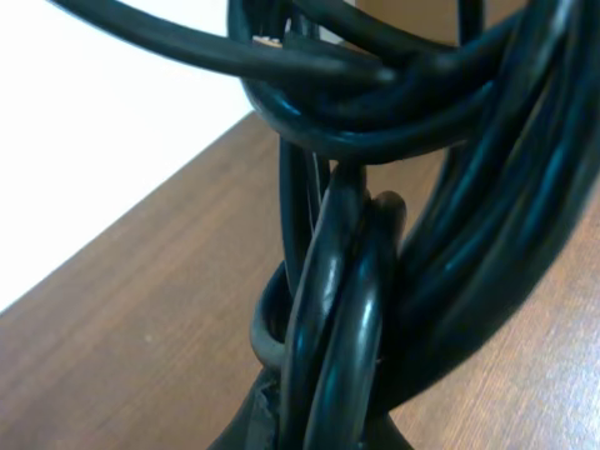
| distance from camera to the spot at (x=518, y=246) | 6.0 centimeters |
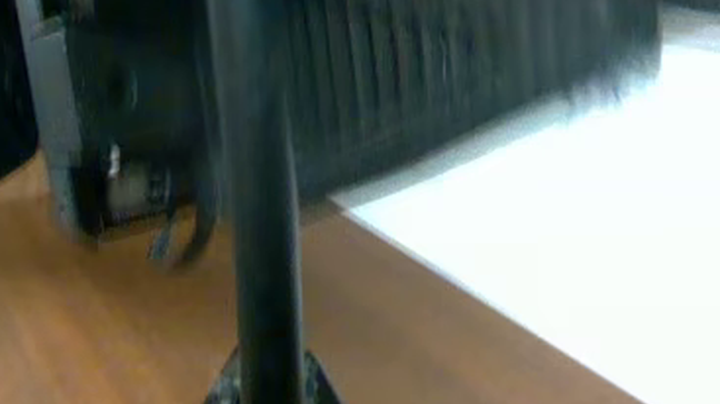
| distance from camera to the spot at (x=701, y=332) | 67.9 centimeters |
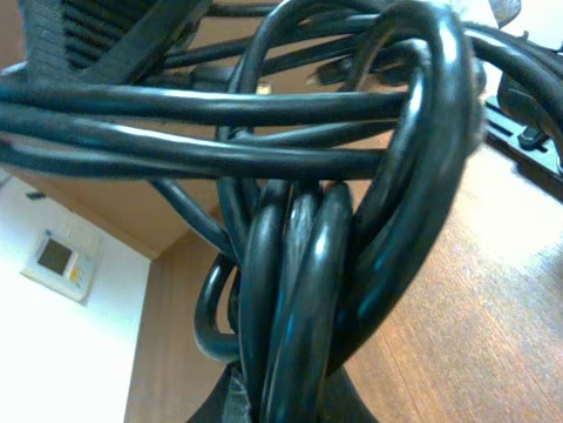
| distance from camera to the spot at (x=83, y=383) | 66.2 centimeters |
